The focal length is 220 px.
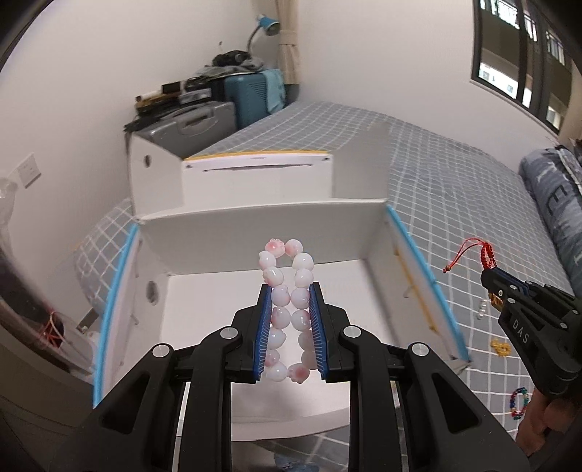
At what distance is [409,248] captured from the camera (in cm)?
23.5

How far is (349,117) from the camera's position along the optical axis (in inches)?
38.17

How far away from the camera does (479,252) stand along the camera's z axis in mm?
392

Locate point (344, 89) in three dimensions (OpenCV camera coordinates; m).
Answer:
(0.307, -0.834, 1.021)

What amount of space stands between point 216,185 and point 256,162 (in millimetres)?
100

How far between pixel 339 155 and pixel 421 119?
0.887m

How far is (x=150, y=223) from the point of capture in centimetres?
24.3

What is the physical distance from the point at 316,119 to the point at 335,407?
1.065m

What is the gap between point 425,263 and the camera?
21.4 centimetres

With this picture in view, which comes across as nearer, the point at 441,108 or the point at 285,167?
the point at 285,167

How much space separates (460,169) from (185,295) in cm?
106.4

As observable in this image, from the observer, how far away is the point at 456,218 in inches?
19.27

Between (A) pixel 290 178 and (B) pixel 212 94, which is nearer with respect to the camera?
(A) pixel 290 178

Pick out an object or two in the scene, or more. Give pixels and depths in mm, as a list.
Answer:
- open white box (284, 225): 286 mm

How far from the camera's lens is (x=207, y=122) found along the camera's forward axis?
0.759 m

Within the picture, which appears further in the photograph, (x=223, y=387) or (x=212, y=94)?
(x=212, y=94)

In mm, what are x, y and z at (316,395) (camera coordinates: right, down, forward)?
(31, 185, 216)

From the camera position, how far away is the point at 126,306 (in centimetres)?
18.5
